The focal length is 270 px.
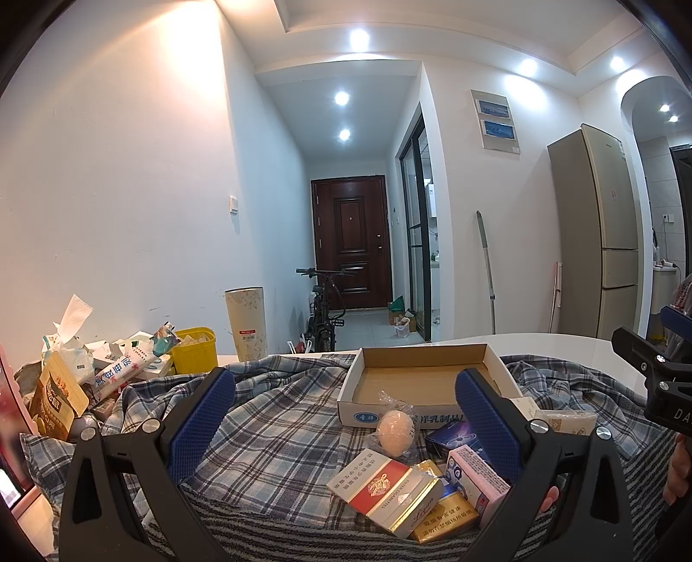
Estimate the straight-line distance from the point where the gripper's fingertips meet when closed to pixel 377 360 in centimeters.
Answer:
36.3

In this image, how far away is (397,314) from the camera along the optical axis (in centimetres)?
338.5

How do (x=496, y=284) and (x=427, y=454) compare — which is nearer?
(x=427, y=454)

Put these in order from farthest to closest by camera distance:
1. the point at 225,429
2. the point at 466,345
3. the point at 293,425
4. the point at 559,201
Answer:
the point at 559,201
the point at 466,345
the point at 293,425
the point at 225,429

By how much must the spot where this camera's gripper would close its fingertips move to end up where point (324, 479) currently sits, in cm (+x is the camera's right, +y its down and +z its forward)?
(-2.1, 15.7, 9.2)

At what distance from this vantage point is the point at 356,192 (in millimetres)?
4125

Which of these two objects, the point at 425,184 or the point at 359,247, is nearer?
the point at 425,184

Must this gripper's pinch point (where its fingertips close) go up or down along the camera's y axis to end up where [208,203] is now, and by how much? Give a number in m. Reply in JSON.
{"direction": "up", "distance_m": 0.442}

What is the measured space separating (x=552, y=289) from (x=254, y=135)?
2.433 meters

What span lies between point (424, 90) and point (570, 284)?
5.835ft

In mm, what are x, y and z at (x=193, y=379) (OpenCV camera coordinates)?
(-229, 132, 338)

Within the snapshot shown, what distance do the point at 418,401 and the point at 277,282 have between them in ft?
6.318

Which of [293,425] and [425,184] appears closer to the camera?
[293,425]

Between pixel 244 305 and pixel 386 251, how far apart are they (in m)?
3.909

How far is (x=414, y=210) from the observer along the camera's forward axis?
280.2cm

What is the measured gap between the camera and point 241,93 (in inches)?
49.52

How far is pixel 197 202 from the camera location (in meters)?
0.961

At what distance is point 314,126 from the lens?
2637 mm

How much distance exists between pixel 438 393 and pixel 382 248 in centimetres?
399.8

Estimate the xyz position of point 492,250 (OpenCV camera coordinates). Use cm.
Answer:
(95.0, -26.5, 152.1)

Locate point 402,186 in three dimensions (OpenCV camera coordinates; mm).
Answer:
(726, -1350, 3185)

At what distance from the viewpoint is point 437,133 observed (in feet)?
4.880

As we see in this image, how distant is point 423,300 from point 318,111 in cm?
228.1

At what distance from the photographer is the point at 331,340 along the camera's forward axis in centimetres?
208.6

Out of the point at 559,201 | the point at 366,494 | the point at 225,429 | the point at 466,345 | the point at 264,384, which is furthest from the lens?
the point at 559,201

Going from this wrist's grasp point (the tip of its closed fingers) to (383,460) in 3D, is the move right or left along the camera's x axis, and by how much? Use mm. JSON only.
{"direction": "right", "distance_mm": 33}

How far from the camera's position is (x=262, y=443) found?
0.912ft
